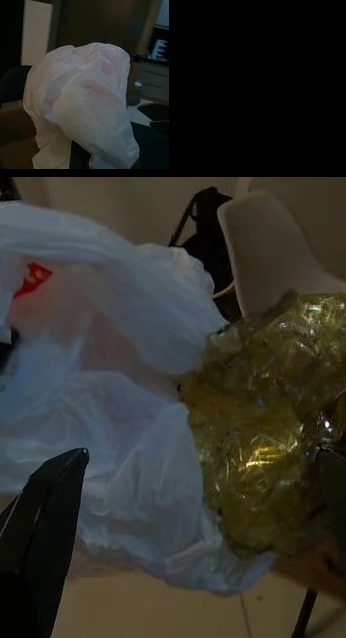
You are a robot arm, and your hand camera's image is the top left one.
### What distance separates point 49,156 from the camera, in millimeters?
Maybe 104mm.

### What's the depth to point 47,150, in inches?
About 4in from the camera.

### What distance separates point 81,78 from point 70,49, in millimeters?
The distance is about 27mm.

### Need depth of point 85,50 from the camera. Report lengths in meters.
0.10m, roughly.

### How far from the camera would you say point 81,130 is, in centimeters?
It's 7cm away.

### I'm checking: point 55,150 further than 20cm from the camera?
no

